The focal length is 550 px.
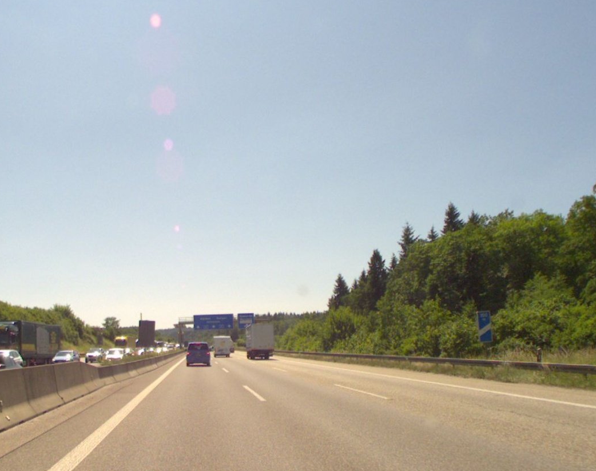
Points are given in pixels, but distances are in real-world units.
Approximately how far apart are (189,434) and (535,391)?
13628 mm

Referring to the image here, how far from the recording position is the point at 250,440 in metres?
8.58

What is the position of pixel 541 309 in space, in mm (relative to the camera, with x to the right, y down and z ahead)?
(17940, 5958, 46897)

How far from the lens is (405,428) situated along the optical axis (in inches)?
408

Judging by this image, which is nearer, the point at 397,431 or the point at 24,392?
the point at 397,431

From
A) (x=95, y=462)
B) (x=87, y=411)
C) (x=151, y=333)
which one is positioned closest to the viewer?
(x=95, y=462)

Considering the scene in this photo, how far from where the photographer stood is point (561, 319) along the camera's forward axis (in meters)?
45.4

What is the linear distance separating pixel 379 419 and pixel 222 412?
3501 millimetres

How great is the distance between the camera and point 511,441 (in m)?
9.02

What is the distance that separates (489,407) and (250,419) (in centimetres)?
613

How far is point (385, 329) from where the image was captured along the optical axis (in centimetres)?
5327

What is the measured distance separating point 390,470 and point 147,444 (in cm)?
377

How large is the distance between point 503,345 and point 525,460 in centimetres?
4073

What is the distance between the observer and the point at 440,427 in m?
10.5

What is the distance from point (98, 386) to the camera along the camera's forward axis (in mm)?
19054

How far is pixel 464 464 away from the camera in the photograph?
7.26m

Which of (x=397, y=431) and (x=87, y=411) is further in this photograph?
(x=87, y=411)

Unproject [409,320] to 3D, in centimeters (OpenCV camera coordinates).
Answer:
(926, 762, 5154)

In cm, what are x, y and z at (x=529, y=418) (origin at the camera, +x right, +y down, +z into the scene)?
(459, 374, 1207)

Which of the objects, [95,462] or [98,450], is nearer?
[95,462]

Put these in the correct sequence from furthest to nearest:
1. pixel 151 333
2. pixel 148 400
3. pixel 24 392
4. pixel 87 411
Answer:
1. pixel 151 333
2. pixel 148 400
3. pixel 87 411
4. pixel 24 392

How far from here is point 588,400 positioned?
15763mm

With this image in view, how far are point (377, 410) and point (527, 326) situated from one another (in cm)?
3575
